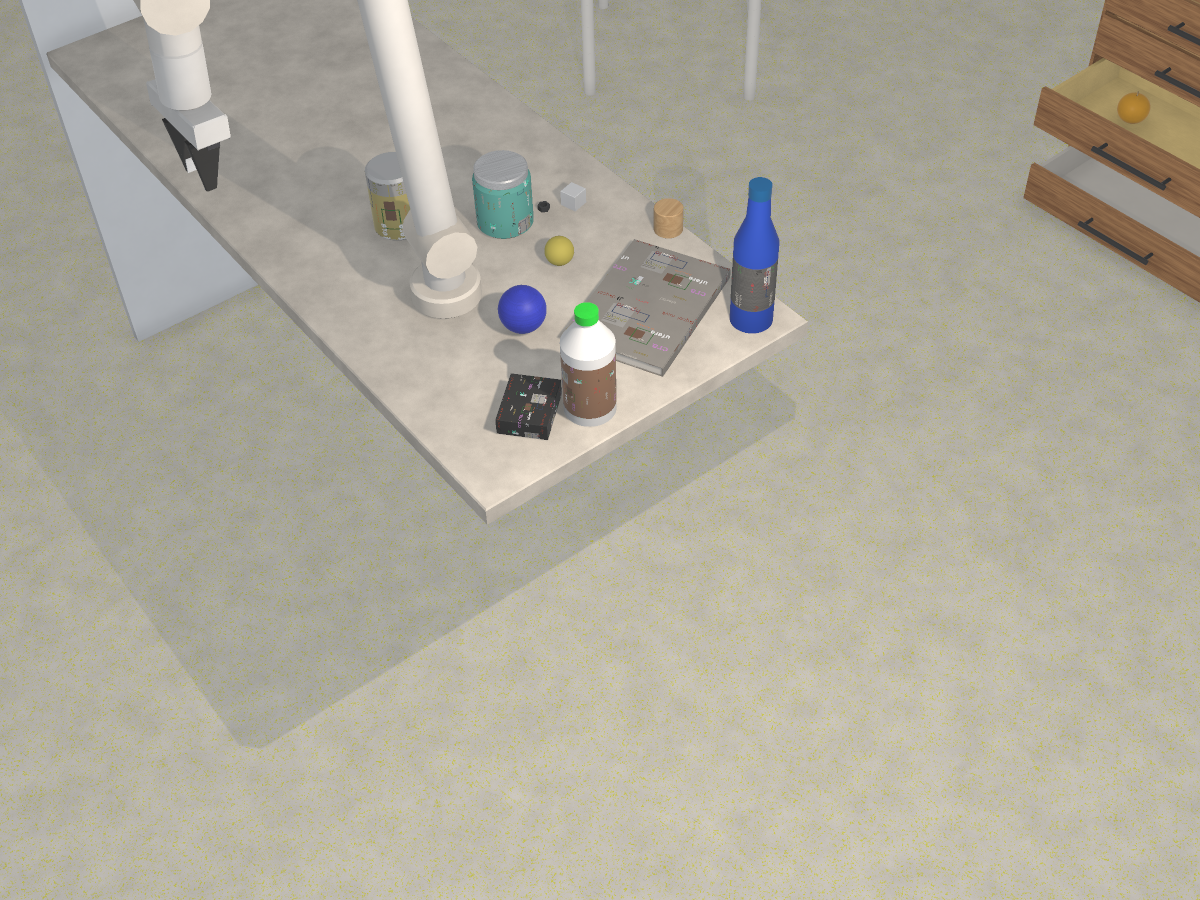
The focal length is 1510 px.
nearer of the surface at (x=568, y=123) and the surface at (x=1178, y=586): The surface at (x=1178, y=586)
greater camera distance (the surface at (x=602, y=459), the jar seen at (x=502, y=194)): The surface at (x=602, y=459)
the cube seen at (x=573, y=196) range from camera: 2.24 m
